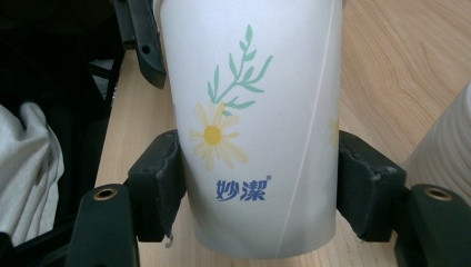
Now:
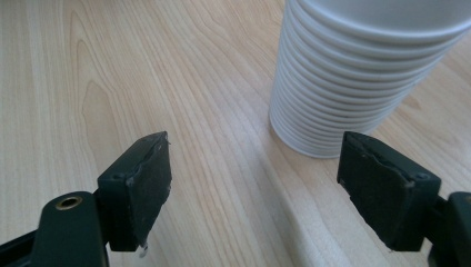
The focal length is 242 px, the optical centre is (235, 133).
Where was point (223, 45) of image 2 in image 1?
[341, 106]
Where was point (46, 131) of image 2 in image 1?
hidden
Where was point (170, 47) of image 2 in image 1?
hidden
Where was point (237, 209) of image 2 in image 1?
out of view
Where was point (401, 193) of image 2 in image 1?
on the gripper
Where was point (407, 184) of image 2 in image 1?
on the gripper
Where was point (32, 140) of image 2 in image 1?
hidden
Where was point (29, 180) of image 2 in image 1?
hidden
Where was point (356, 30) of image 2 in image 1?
out of view
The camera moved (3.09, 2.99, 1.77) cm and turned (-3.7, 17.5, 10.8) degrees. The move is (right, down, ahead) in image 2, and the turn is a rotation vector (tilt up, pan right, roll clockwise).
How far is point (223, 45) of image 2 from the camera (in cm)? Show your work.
In image 1: (341, 106)
Lens distortion: small
With the camera's turn undone = (341, 106) rotated by (3.7, -17.5, -10.8) degrees = (254, 81)
Shift in y = 81 - 45 = 36 px
Pixels from centre = 81 - 133 = -52 px
Depth = (focal length · move down - pixels from centre · move ahead) / shift = (242 · 2.99 - (-52) · 1.77) / 36 = (723.58 - (-92.04)) / 36 = 815.62 / 36 = 22.7 cm
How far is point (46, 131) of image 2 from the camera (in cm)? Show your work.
In image 1: hidden, so can't triangulate
Depth ≈ 18.6 cm
